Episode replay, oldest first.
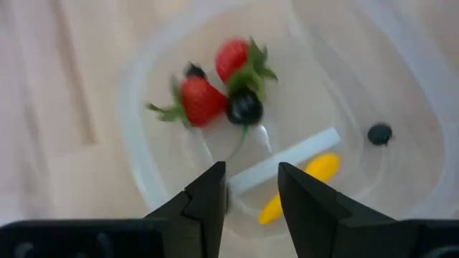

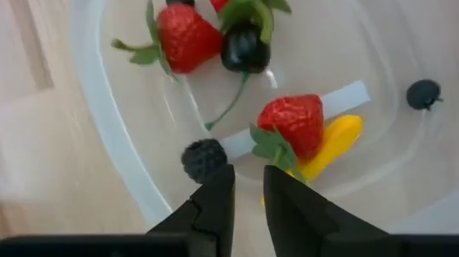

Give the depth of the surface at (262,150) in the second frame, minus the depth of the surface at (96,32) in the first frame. -1.6 inches
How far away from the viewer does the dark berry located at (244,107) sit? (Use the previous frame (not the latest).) 5.9 inches
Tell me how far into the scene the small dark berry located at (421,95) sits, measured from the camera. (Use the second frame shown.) 5.6 inches
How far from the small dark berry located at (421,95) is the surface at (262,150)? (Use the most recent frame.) 3.3 inches
